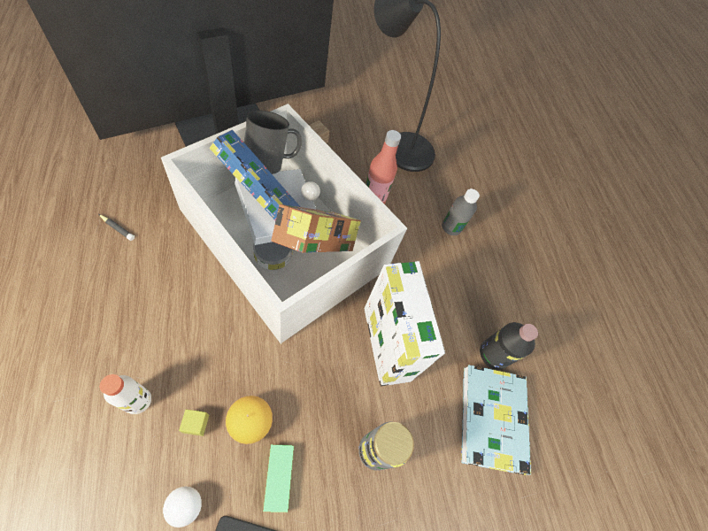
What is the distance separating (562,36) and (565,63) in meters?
0.16

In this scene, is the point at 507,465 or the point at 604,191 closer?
the point at 507,465

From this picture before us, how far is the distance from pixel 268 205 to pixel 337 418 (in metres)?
0.43

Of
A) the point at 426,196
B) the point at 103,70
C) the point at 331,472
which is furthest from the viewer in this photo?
the point at 426,196

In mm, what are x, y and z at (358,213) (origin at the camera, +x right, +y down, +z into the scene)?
(11, -114, 906)

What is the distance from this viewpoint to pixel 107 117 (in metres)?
0.89

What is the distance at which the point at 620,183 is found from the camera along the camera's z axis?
1217 mm

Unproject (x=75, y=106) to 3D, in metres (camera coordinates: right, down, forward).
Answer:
(-0.705, -0.403, 1.047)

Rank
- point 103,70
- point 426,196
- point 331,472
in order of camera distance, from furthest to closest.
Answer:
point 426,196 > point 103,70 > point 331,472

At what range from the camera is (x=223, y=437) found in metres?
0.74

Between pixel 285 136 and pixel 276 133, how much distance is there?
30mm

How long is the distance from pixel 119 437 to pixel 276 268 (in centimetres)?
42.1

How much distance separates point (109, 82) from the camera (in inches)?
32.60

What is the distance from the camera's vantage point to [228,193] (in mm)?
989

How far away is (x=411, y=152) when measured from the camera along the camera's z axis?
1.12 metres

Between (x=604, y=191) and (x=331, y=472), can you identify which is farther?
(x=604, y=191)

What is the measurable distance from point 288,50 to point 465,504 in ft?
3.37

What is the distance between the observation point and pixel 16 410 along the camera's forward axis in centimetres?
71.5

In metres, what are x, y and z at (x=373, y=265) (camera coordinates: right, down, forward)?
(0.039, 0.001, 0.856)

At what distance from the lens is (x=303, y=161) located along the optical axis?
3.223 ft

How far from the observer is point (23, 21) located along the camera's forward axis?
1161 mm

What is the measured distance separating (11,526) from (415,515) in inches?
25.46

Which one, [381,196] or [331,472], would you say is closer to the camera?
[331,472]
